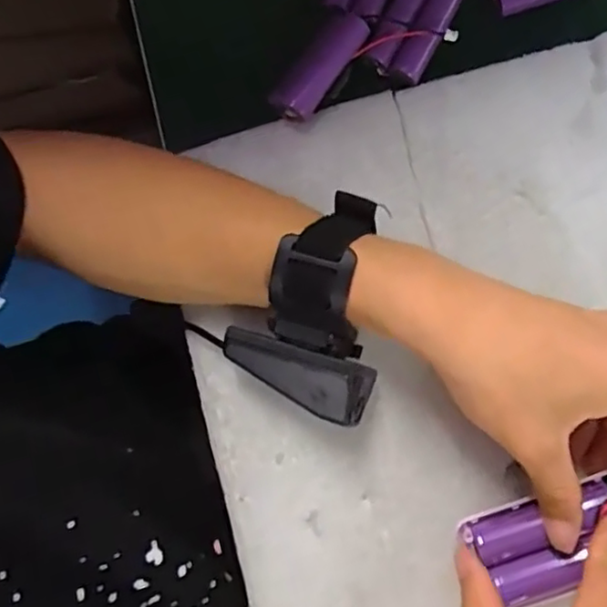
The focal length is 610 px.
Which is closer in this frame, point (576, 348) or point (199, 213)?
point (576, 348)

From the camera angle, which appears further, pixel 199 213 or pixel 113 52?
pixel 113 52

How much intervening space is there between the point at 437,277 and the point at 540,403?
64 mm

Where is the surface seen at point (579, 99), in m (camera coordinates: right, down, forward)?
(0.157, -0.115, 0.320)

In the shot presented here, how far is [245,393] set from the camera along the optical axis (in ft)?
1.08

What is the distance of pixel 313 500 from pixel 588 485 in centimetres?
13.0

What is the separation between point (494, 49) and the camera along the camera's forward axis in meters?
0.32

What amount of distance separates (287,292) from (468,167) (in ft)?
0.42

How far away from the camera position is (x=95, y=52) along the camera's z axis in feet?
2.29

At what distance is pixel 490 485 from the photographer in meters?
0.31

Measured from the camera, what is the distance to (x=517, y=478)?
1.024 feet

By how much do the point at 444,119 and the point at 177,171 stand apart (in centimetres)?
14.7

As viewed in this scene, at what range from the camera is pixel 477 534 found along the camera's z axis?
29.8 cm

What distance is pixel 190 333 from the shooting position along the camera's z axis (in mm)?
335

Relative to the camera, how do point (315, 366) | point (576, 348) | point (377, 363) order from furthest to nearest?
point (377, 363), point (315, 366), point (576, 348)

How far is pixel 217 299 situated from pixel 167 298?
2.8 centimetres

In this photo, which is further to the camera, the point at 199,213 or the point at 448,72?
the point at 448,72

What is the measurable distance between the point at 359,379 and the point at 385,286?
48 mm

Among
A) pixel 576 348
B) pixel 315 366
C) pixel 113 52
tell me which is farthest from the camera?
pixel 113 52

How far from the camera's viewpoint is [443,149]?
325mm

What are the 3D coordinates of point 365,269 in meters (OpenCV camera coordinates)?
(0.027, -0.016, 0.261)

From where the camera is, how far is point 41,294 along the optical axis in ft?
1.60

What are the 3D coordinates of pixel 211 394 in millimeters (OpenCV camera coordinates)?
(-45, 43, 332)
